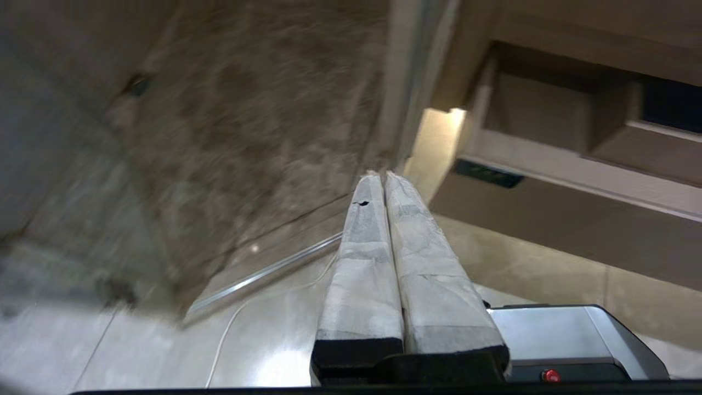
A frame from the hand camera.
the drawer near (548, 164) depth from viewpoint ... 28.9in.
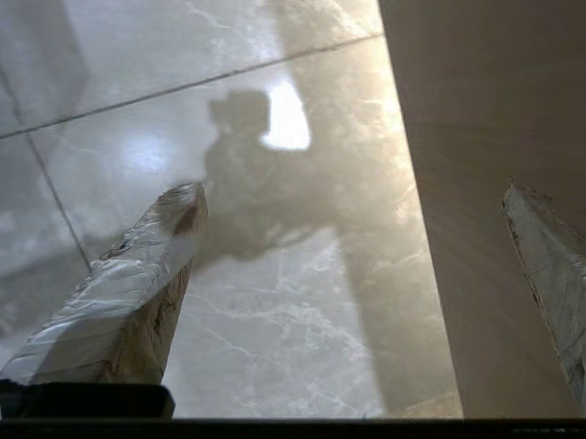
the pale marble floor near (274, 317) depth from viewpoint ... 22.7in.
